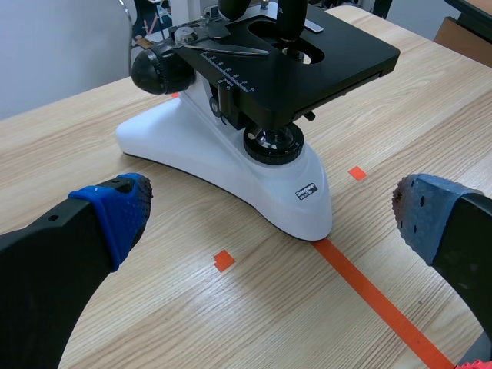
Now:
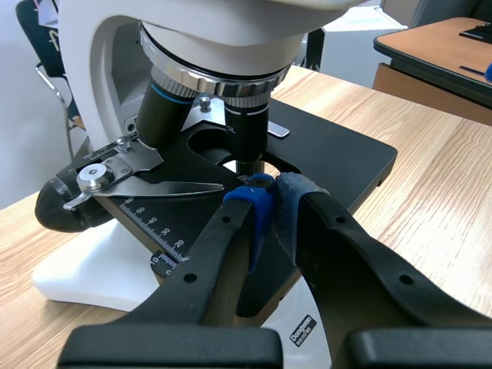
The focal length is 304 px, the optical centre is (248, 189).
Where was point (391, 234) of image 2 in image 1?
[400, 157]
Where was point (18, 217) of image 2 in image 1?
[101, 97]
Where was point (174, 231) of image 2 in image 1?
[234, 70]
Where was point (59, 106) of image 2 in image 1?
[126, 23]
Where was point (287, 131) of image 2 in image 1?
[322, 28]
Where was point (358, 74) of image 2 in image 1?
[425, 32]
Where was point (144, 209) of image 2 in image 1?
[215, 57]
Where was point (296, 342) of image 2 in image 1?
[299, 197]
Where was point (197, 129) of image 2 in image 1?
[256, 20]
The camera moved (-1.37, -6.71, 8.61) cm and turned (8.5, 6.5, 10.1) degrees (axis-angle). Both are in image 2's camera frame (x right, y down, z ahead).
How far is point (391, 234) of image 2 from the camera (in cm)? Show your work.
Match in image 1: (400, 157)
Lens distortion: small
Corrected for the turn = (400, 157) rotated by (-8.5, -6.5, -10.1) degrees = (354, 181)
Shift in y = 181 - 234 = -53 px
Pixels from centre = 181 - 189 = -8 px
Depth = (focal length * move down - pixels from centre * move ahead) / shift = (304 * (-6.71) - (-8) * 8.61) / (-53) = (-2039.84 - (-68.88)) / (-53) = -1970.96 / (-53) = 37.2 cm
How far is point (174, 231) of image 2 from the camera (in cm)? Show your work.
Match in image 1: (234, 70)
Lens distortion: small
Corrected for the turn = (234, 70) rotated by (-8.5, -6.5, -10.1) degrees = (184, 125)
Shift in y = 125 - 231 = -106 px
Pixels from centre = 125 - 189 = -64 px
Depth = (focal length * move down - pixels from centre * move ahead) / shift = (304 * (-6.71) - (-64) * 8.61) / (-106) = (-2039.84 - (-551.04)) / (-106) = -1488.8 / (-106) = 14.0 cm
